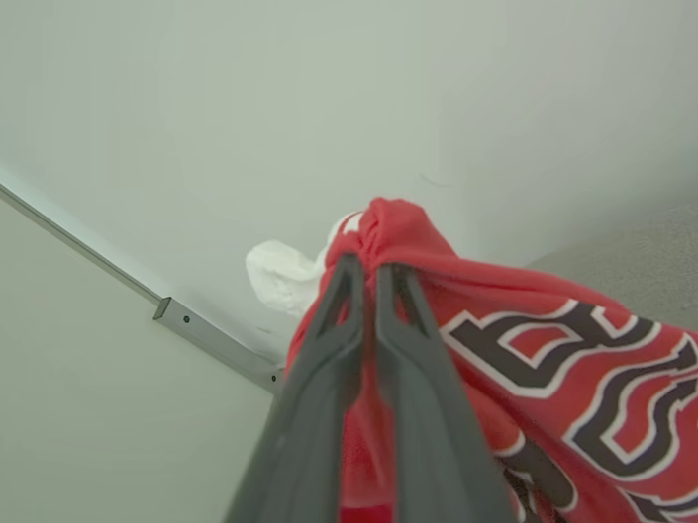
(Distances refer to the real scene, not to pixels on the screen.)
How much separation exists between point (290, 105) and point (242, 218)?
0.212 metres

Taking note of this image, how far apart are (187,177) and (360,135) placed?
0.258 metres

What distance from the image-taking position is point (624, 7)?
39.2cm

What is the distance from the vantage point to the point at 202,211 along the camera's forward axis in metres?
0.687

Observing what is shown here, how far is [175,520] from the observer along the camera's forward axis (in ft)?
2.287

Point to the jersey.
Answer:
[673,427]

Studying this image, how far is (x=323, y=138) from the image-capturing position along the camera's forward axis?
56.6 cm

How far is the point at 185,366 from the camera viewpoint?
2.518ft

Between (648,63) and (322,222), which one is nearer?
(648,63)

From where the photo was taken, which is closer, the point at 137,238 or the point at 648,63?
the point at 648,63

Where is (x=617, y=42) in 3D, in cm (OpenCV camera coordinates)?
(24.6, -20.2, 41.7)

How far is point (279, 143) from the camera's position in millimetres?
581

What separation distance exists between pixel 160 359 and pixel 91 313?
0.392 feet

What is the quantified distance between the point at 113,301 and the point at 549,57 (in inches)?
26.12

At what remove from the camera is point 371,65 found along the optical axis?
0.481 meters

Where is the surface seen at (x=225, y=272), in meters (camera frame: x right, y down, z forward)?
(-0.200, 0.016, 0.778)

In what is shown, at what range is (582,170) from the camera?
0.537 meters

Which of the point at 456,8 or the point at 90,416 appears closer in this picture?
the point at 456,8
